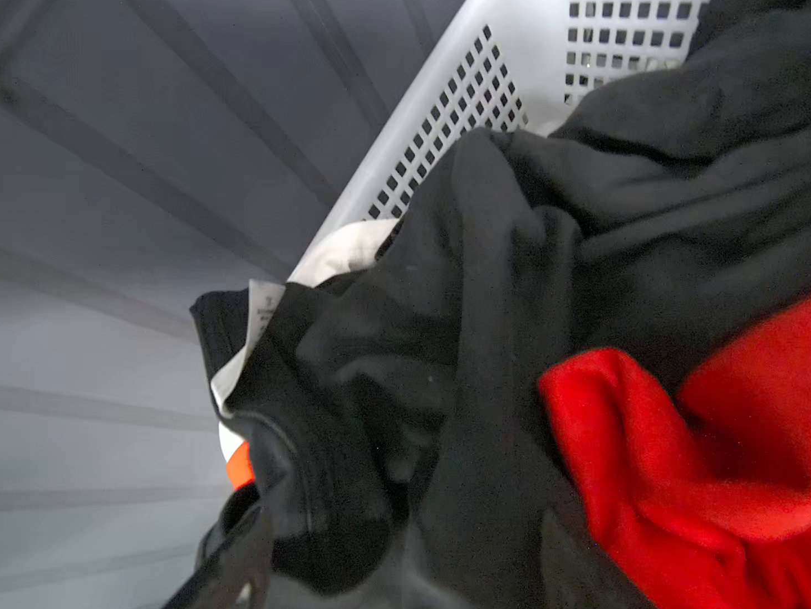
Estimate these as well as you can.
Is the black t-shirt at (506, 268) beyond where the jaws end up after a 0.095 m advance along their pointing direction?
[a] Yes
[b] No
[b] No
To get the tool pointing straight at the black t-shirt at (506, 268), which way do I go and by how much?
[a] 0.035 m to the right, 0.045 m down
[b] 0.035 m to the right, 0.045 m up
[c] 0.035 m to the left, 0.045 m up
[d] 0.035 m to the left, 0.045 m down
[b] 0.035 m to the right, 0.045 m up
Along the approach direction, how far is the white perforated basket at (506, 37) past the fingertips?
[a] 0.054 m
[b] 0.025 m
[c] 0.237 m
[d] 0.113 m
[c] 0.237 m
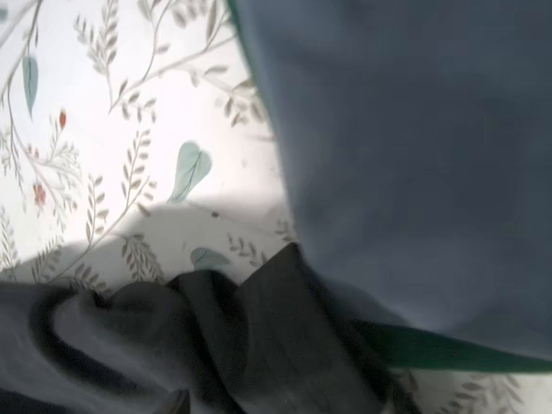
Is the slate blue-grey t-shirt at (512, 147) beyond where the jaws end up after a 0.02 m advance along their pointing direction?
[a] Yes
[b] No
[b] No
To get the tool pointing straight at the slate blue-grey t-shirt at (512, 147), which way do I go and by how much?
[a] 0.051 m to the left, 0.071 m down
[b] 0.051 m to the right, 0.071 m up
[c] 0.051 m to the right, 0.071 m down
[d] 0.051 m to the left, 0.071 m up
[b] 0.051 m to the right, 0.071 m up
